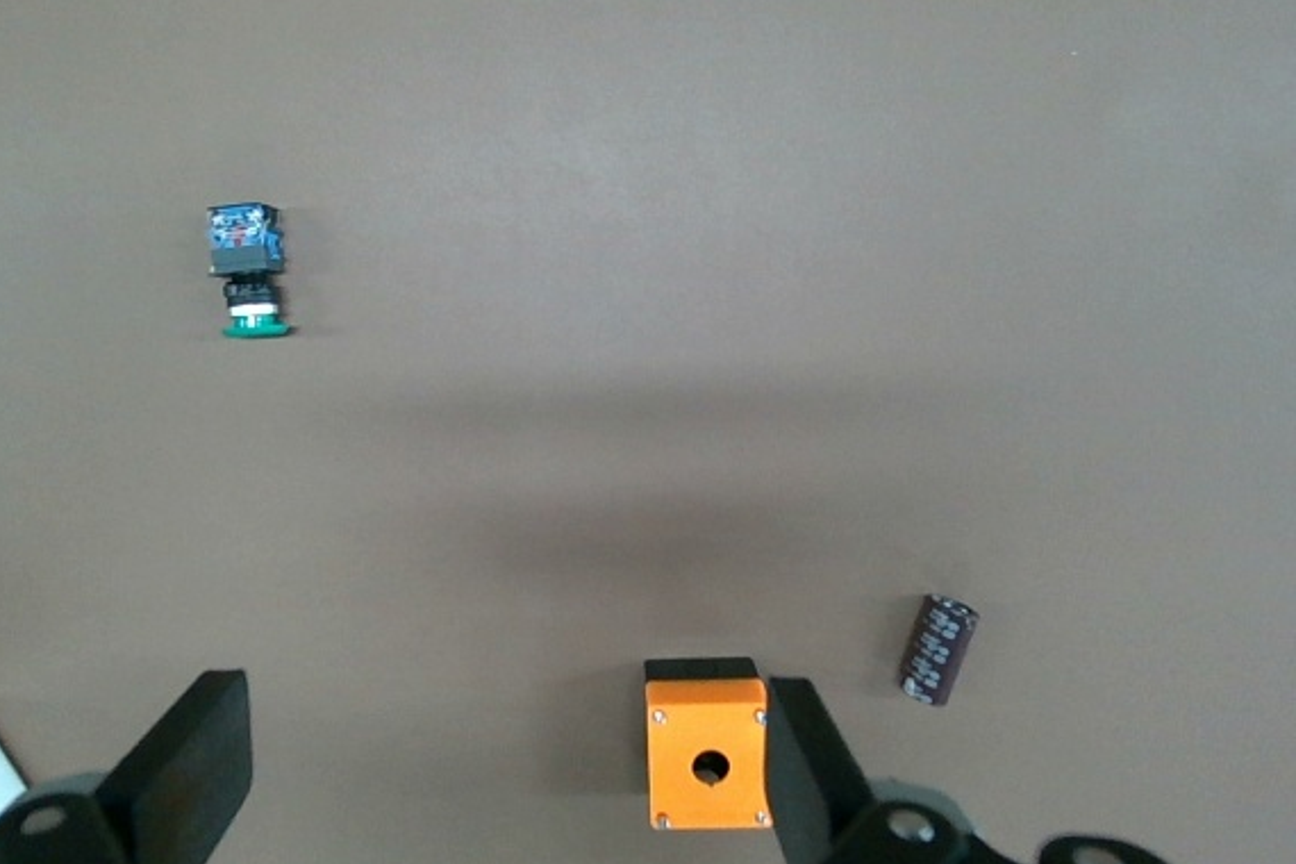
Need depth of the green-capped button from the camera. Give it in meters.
Somewhere near 0.516 metres.
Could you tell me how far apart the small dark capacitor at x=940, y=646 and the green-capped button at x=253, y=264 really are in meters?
Just about 0.473 metres.
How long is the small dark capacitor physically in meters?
Roughly 0.065 metres.
